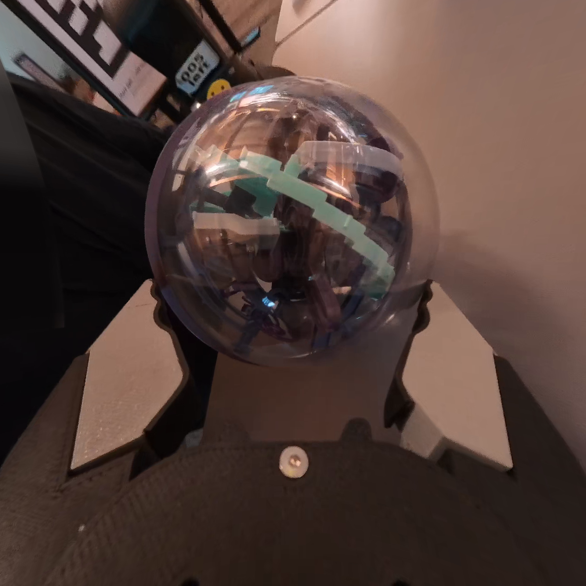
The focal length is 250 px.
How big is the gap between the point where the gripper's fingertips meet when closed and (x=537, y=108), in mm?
230

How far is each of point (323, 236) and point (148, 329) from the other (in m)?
0.076

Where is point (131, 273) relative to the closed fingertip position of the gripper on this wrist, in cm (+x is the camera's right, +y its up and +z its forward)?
(-22.7, 1.3, 19.3)

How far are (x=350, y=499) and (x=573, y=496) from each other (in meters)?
0.045

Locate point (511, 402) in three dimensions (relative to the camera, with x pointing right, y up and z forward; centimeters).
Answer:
(5.8, -2.9, 6.6)

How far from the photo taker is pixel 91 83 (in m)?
0.564

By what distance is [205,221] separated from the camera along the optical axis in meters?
0.110

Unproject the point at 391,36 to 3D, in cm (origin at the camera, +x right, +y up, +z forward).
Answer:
(11.8, 30.8, 29.5)

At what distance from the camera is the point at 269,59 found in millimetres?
2015

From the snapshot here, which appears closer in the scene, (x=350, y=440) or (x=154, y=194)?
(x=350, y=440)

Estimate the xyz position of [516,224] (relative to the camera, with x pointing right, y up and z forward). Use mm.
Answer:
(160, 49, 176)

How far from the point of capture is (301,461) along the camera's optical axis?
5.2cm

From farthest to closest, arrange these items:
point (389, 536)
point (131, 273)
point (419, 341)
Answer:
point (131, 273), point (419, 341), point (389, 536)

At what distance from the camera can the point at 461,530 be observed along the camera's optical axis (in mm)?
41

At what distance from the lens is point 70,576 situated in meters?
0.037

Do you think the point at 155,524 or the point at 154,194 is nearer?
the point at 155,524

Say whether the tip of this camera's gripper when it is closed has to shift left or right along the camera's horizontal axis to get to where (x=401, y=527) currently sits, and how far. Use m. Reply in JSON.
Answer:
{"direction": "right", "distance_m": 0.019}

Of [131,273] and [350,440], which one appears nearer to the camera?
[350,440]

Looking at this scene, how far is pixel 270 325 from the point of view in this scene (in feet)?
0.383

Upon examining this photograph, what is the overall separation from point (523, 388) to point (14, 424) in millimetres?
390

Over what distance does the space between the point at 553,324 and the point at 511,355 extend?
0.029m

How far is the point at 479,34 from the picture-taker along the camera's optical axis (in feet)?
0.762

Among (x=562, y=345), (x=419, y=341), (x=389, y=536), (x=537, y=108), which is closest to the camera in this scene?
(x=389, y=536)

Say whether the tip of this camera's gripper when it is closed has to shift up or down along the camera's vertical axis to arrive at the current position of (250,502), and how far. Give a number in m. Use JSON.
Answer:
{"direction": "down", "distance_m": 0.052}

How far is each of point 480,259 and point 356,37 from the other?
356mm

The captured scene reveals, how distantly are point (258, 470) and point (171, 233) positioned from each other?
0.104 meters

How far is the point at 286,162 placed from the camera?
0.102 meters
